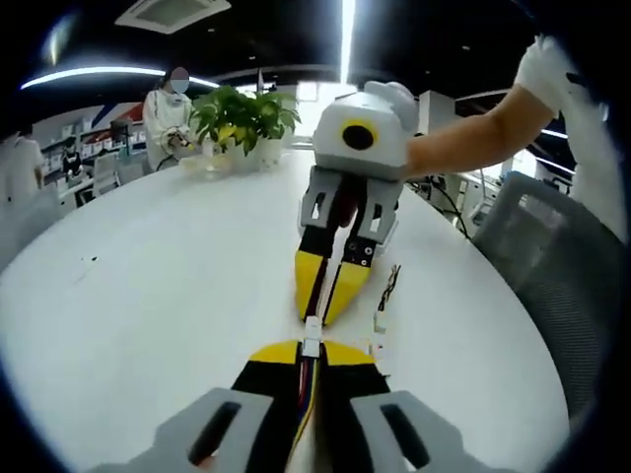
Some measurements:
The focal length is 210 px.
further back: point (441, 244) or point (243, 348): Point (441, 244).
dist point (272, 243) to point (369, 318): 0.146m.
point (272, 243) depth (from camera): 0.249m.
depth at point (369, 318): 0.155m.
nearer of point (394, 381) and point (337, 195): Point (394, 381).
